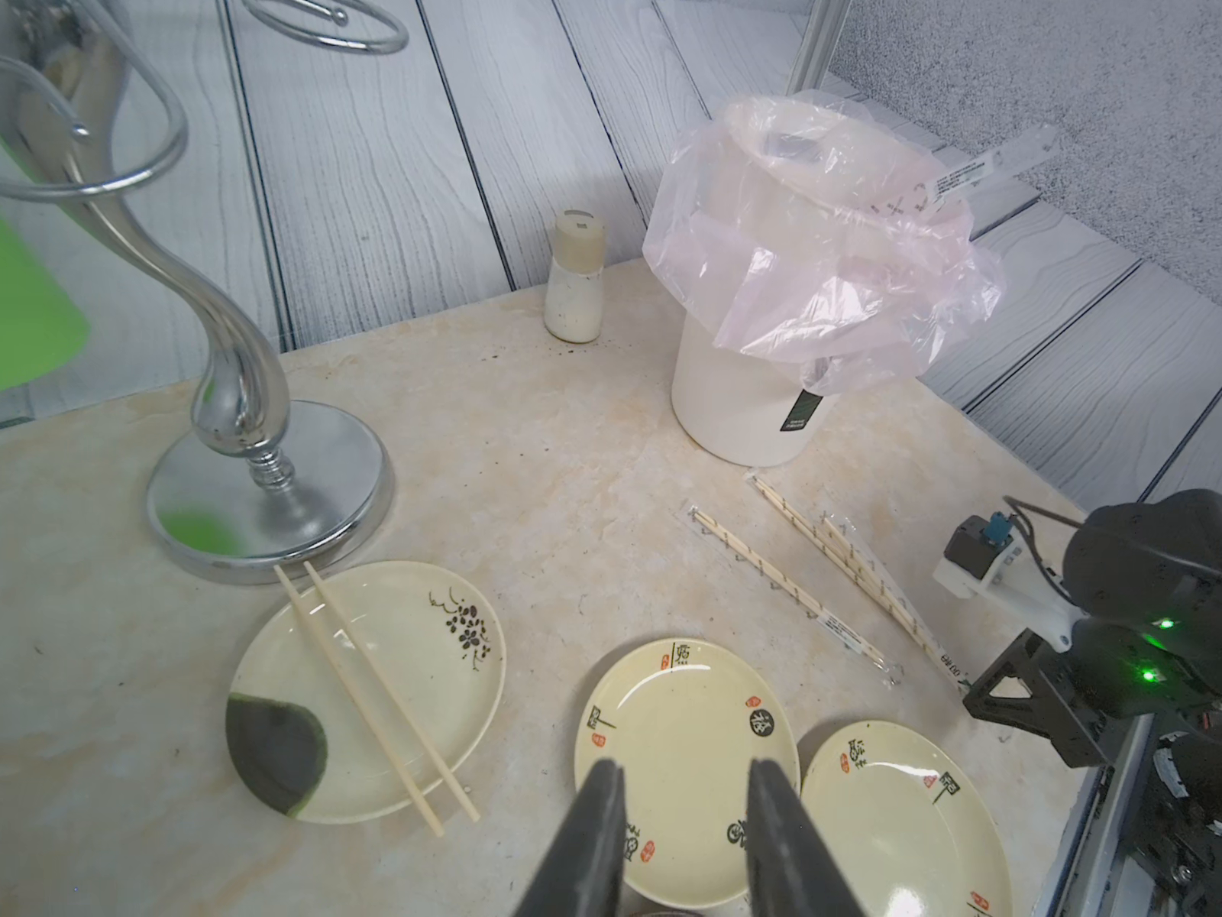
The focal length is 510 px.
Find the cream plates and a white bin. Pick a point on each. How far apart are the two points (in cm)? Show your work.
Cream plates: at (681, 715), depth ≈ 36.0 cm
White bin: at (738, 396), depth ≈ 44.8 cm
Offset across the image ≈ 22.9 cm
Depth offset = 44.8 − 36.0 = 8.8 cm
Straight-line distance = √(offset across the image² + depth offset²) = √(22.9² + 8.8²) = 24.5 cm
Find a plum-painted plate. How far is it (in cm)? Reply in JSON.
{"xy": [428, 635], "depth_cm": 34.8}
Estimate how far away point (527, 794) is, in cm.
31.5
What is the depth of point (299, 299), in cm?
45.2
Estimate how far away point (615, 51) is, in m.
0.510
